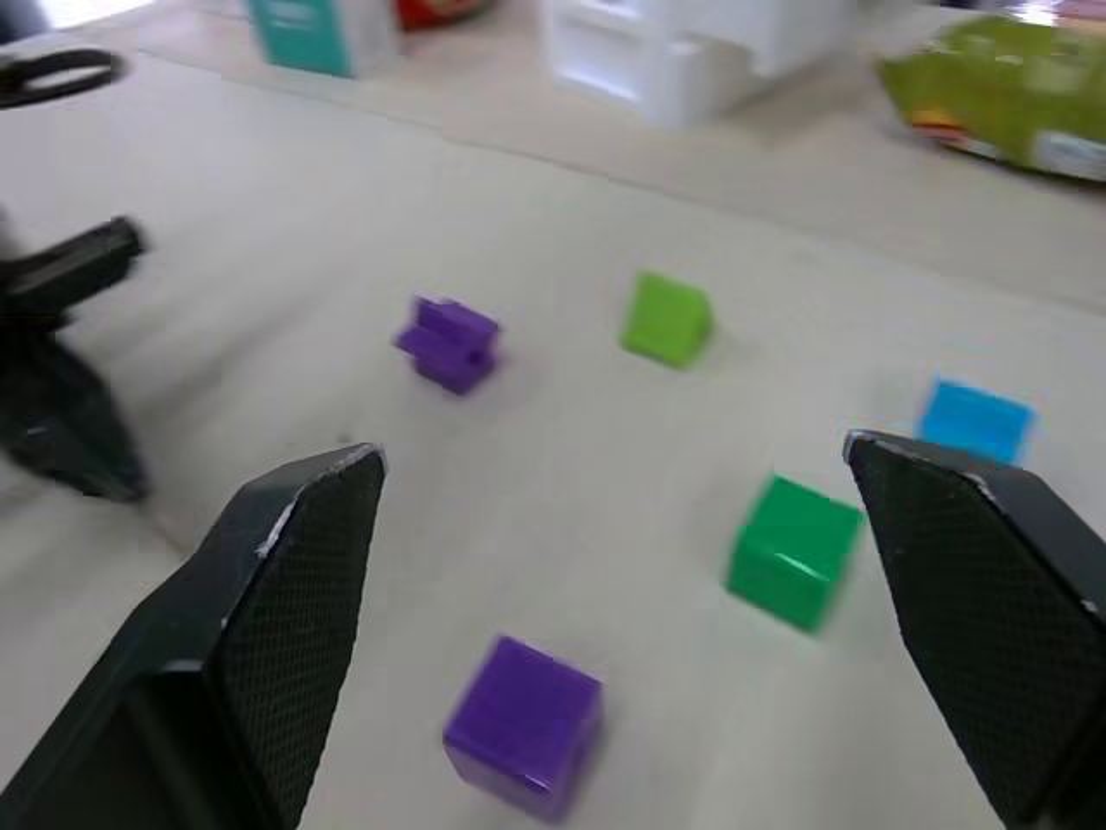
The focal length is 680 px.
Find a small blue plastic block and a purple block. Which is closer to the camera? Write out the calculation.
Small blue plastic block: pixel (965, 419), depth ≈ 21.4 cm
Purple block: pixel (451, 338), depth ≈ 26.5 cm
Compare the depths: 21.4 < 26.5
Closer to the camera: small blue plastic block
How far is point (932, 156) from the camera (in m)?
0.375
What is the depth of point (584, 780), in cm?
16.2
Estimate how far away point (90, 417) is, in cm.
19.6
